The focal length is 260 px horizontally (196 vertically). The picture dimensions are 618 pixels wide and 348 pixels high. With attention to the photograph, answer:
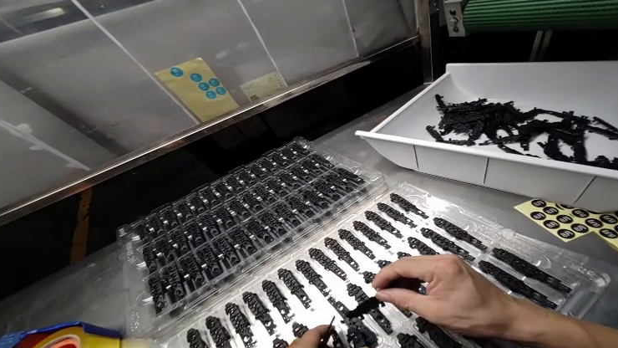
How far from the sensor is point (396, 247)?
37.5 cm

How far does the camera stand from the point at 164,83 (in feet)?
1.734

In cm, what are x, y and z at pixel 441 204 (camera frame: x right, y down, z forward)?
(22.0, 6.8, 40.2)

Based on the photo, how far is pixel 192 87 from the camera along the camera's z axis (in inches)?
21.57

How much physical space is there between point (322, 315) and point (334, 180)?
29.0cm

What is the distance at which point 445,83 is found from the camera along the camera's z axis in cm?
62.7

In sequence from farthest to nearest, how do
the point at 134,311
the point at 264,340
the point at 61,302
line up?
the point at 61,302 → the point at 134,311 → the point at 264,340

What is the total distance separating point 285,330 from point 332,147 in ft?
1.623

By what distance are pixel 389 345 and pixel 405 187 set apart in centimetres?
30.4

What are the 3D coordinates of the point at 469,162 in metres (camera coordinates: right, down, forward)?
(0.253, -0.025, 0.380)

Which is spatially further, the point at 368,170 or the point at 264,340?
the point at 368,170

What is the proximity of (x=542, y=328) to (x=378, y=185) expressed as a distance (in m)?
0.342

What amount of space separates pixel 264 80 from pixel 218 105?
0.393 ft

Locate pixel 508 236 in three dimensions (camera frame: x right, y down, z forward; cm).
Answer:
(27.8, 11.5, 32.0)

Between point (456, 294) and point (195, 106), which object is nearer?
point (456, 294)

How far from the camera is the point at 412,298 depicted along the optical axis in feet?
0.727

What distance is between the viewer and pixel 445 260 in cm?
21.2

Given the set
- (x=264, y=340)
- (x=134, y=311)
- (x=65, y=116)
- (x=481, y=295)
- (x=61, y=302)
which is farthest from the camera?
(x=61, y=302)

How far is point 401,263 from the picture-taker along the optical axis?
0.764 feet

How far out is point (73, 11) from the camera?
437mm

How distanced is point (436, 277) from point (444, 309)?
3.3 centimetres

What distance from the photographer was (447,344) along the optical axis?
0.253 m

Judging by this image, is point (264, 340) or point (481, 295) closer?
point (481, 295)
